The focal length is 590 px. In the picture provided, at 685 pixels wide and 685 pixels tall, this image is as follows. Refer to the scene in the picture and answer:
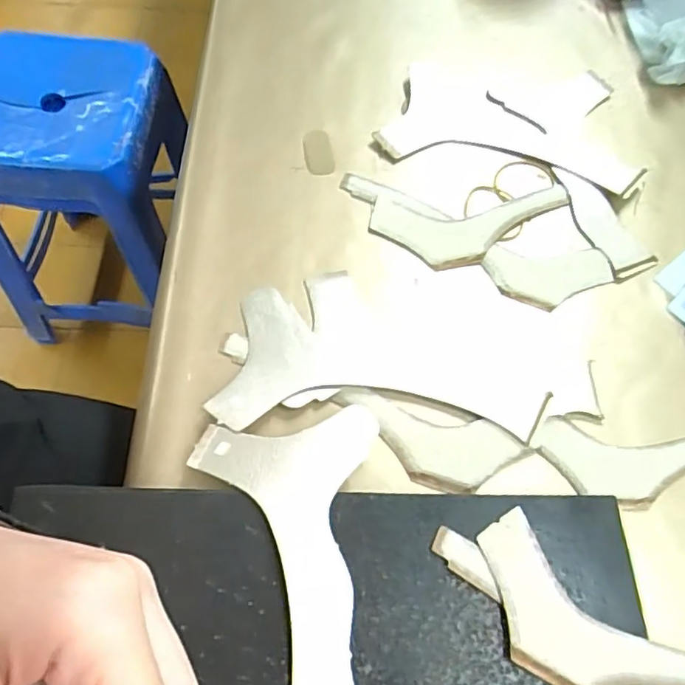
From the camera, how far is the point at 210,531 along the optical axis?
283 millimetres

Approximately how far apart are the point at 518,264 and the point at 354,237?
10.9 cm

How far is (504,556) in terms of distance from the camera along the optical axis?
28.3cm

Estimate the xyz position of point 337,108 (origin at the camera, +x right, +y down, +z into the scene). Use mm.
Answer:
(-4, -173, 436)

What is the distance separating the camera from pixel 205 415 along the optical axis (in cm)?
32.9

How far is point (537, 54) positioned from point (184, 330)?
358 millimetres

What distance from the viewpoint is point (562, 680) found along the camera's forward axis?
0.26m

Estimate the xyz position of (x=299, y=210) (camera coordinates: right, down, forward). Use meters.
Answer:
(-0.029, -0.090, 0.399)

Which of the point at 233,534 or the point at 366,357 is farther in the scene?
the point at 366,357

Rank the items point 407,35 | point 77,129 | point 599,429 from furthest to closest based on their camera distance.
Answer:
point 77,129, point 407,35, point 599,429

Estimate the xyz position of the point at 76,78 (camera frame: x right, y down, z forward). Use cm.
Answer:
(-35.6, -35.3, 78.5)

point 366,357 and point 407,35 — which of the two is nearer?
point 366,357

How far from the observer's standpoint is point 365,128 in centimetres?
43.2

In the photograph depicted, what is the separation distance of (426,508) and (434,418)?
6.0 centimetres

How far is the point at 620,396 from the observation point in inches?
13.64

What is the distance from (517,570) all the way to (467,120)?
318 millimetres

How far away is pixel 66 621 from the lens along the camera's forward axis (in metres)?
0.14

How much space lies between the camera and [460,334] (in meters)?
0.36

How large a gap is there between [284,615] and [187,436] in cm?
11.1

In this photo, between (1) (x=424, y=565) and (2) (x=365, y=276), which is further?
(2) (x=365, y=276)

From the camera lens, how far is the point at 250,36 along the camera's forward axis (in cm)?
46.5

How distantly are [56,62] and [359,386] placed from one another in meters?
0.72

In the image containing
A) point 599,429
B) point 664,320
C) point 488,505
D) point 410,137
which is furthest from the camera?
point 410,137
